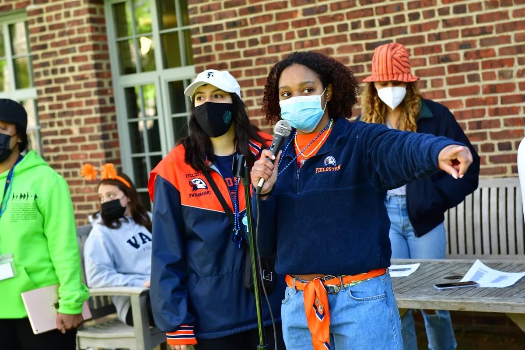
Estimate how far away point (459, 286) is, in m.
3.467
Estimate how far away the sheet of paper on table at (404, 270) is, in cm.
393.0
